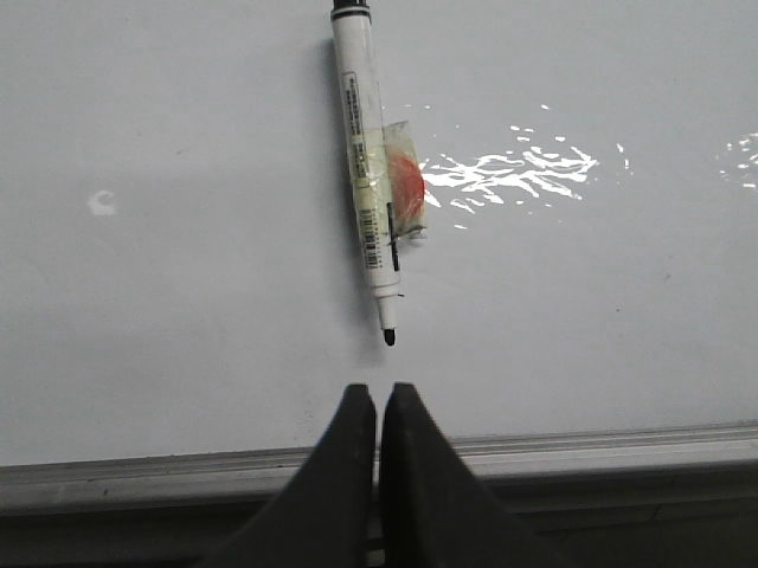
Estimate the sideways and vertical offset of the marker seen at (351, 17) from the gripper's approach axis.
Left by 0.3 inches; up by 3.1 inches.
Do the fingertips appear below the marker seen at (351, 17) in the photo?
Yes.
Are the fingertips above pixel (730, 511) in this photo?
Yes.
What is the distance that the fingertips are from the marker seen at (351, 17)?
6.2 inches.
